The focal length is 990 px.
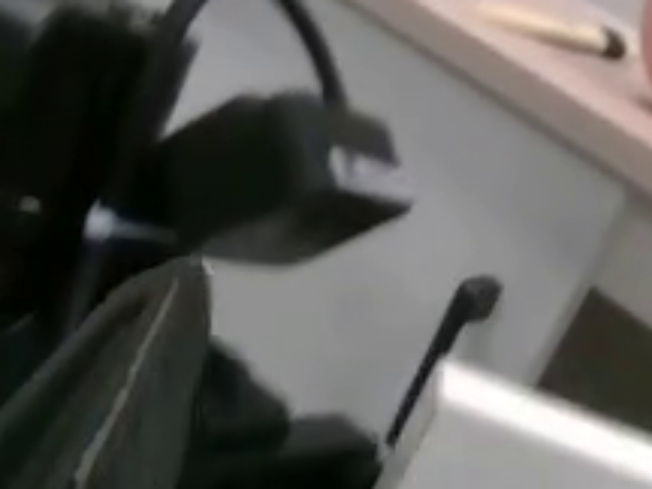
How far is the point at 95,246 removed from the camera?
0.781ft

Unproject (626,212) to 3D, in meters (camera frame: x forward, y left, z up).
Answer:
(0.416, -0.130, 0.015)

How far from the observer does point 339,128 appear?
0.224 metres

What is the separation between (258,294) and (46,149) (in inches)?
13.77

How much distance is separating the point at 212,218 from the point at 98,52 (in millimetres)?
45

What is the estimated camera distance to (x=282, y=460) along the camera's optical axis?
0.250 m

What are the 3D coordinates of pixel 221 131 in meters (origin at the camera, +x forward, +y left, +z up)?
(0.225, 0.022, 0.024)

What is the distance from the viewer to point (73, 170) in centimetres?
23.9

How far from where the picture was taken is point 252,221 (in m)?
0.220

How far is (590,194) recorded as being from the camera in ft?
1.406

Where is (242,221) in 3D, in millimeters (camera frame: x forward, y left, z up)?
(221, 17, 5)

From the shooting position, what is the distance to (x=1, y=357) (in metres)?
0.246

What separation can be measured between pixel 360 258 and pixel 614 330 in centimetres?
14.9

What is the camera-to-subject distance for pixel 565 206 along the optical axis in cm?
43.9

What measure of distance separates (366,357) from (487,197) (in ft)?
0.375

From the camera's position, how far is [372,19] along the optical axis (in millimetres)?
507

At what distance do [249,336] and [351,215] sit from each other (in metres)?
0.374
